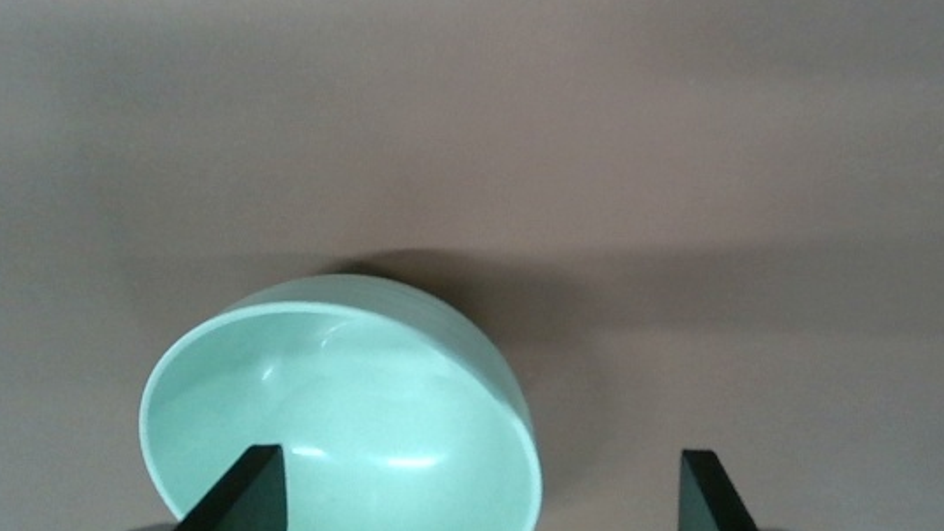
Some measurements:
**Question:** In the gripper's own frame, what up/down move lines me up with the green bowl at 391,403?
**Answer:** Down: 2.8 centimeters.

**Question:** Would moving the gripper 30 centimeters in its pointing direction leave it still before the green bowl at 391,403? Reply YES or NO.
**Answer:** NO.

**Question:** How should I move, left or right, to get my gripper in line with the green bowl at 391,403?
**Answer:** Left.

